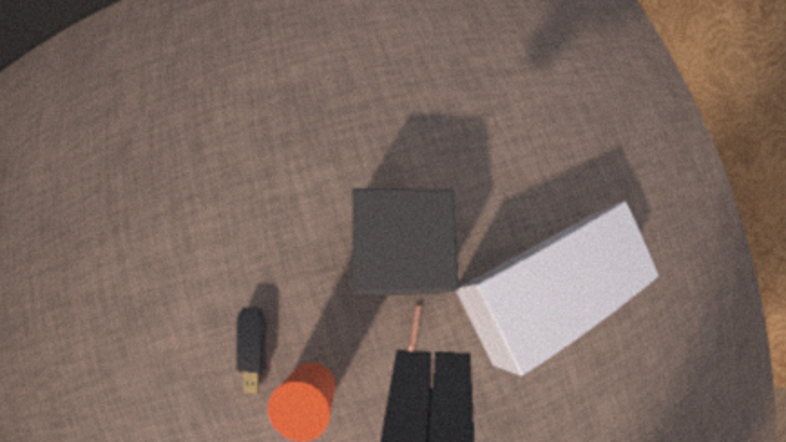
gripper has to go right for the cylinder? True or false?
Answer:
False.
gripper has to go right for the cube at <402, 241>? True or false?
Answer:
False.
gripper has to go right for the block at <558, 288>? True or false?
Answer:
True.
gripper has to go right for the plug? True or false?
Answer:
False.
gripper has to go right for the drill bit? True or false?
Answer:
False.
gripper has to go right for the point at <73, 419>? True or false?
Answer:
False.
In the gripper's frame, where vertically is the cylinder compared with the gripper's line of pointing?
Answer:
Target offset 5.8 cm down.
